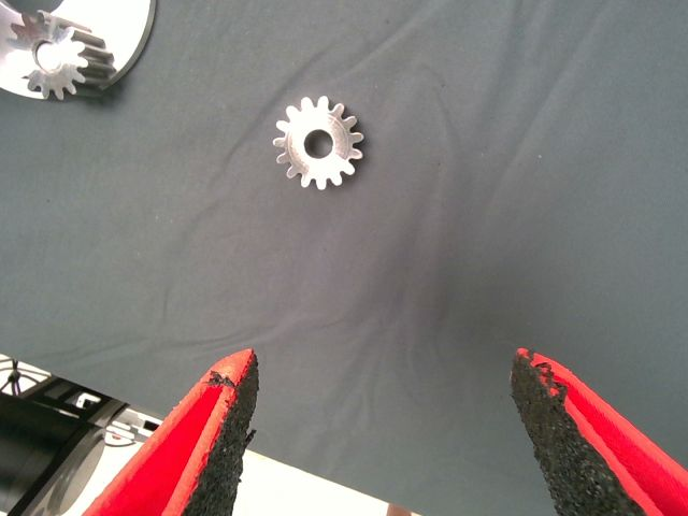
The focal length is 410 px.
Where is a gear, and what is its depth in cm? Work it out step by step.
Pixel: (314, 118)
Opposite edges: (285, 120), (353, 166)
Size in pixels = sqrt((353 - 285)^2 + (166 - 120)^2) = 82 px
Physical size: about 4.8 cm
Distance from the camera = focal length * physical size / size in pixels = 410 * 4.8 / 82 = 24.0 cm
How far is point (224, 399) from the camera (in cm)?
7.5
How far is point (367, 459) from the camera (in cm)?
32.7
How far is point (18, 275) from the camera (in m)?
0.287
